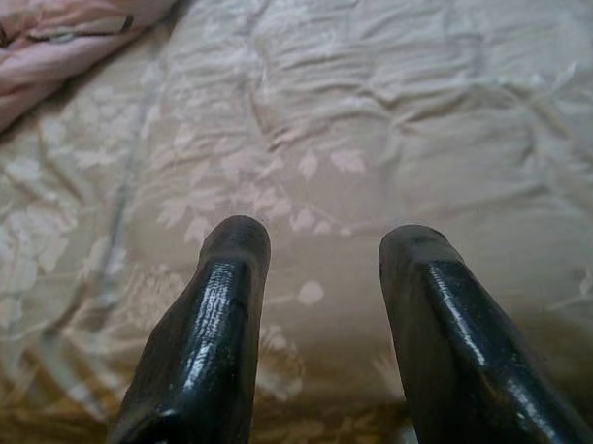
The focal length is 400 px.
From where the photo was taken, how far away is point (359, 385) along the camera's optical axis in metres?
0.32

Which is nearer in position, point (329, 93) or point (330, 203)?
point (330, 203)

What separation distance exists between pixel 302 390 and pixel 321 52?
0.41m

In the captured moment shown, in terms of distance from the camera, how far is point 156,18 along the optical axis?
1.950 feet

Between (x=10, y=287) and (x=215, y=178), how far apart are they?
0.23 m

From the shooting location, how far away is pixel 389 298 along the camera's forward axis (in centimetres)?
9.6

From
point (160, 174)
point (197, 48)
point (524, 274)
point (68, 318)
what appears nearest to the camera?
point (524, 274)

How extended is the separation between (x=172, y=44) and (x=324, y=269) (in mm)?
435

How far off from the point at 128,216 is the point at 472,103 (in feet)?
1.28

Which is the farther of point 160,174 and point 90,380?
point 160,174

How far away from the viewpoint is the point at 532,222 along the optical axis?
0.34m

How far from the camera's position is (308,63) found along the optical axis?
0.50 m

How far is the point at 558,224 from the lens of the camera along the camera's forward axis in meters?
0.33

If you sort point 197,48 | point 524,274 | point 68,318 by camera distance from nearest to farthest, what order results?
point 524,274, point 68,318, point 197,48

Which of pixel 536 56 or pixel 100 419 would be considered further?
pixel 536 56

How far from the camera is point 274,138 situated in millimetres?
441

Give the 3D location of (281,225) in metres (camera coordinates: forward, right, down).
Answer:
(0.377, -0.015, 0.004)

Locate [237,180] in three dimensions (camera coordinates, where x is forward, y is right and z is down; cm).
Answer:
(41.5, -6.4, -4.4)

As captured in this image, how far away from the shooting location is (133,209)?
16.33 inches

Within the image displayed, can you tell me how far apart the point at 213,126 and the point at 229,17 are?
0.755 feet

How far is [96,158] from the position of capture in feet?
1.52

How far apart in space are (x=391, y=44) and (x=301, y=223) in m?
0.29

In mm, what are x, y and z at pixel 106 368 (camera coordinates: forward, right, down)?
(341, -169, 131)
